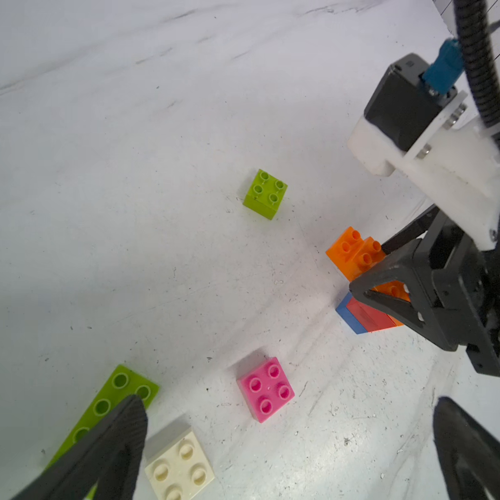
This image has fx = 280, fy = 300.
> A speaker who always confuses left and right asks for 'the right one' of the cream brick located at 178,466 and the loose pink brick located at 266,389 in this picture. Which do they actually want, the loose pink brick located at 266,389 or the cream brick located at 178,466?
the cream brick
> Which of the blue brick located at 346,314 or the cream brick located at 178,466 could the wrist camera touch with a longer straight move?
the blue brick
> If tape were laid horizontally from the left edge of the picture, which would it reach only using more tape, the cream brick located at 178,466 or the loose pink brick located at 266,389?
the loose pink brick
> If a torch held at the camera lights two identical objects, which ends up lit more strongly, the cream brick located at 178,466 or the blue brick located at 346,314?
the cream brick
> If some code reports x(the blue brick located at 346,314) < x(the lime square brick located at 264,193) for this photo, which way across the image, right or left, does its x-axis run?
left
